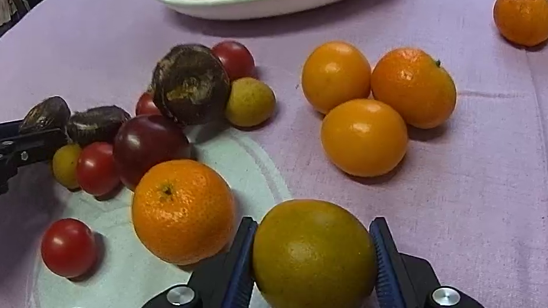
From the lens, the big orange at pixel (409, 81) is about 6 in away.
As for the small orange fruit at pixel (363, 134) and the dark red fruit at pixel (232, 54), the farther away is the dark red fruit.
